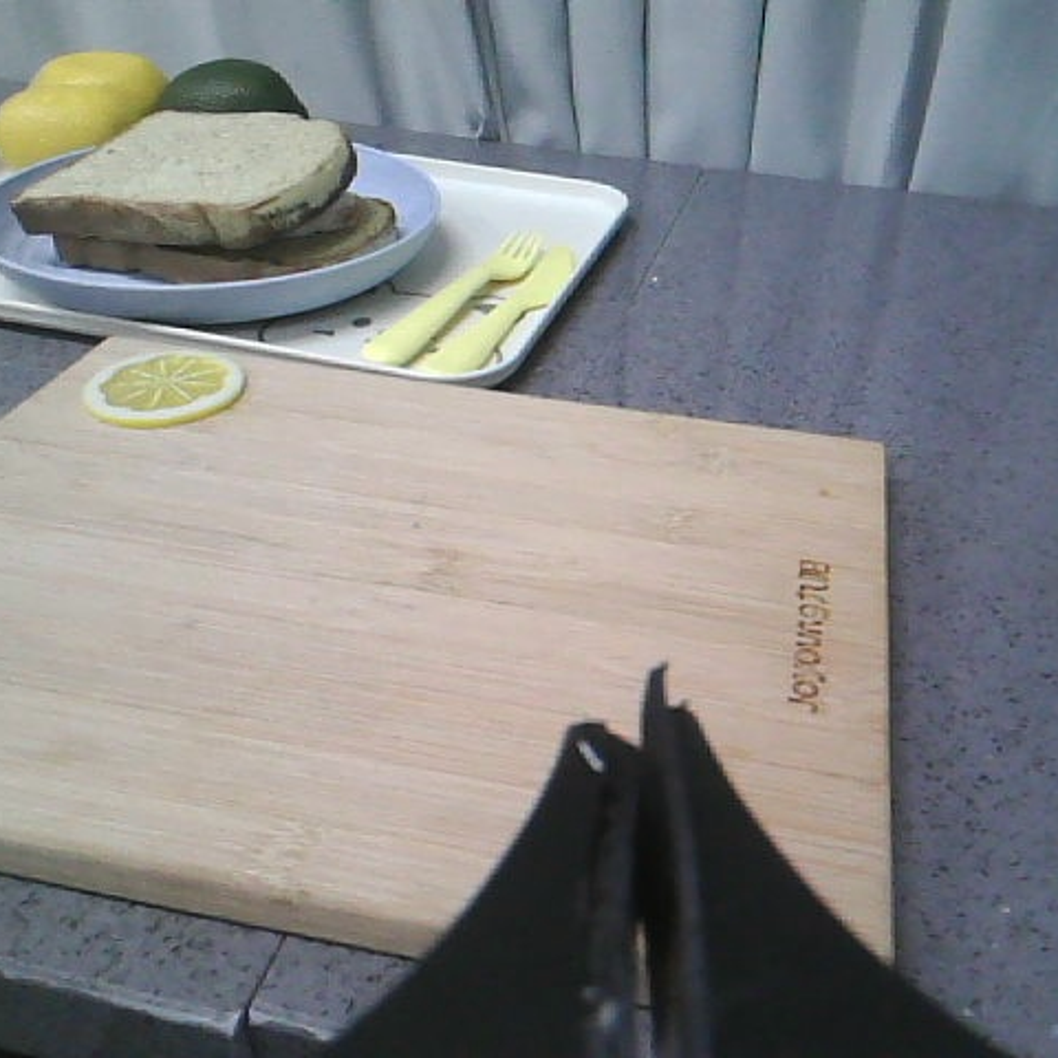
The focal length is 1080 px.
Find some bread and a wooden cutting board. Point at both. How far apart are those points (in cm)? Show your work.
Bread: pixel (232, 181), depth ≈ 50.6 cm
Wooden cutting board: pixel (261, 660), depth ≈ 31.3 cm
Offset in the image plane ≈ 20.8 cm
Depth offset = 50.6 - 31.3 = 19.3 cm
Distance = sqrt(offset in the image plane^2 + depth offset^2) = sqrt(20.8^2 + 19.3^2) = 28.4 cm
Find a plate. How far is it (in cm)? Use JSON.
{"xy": [20, 254], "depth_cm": 54.0}
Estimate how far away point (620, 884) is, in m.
0.08
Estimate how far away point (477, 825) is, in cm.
26.9
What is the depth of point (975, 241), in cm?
66.7
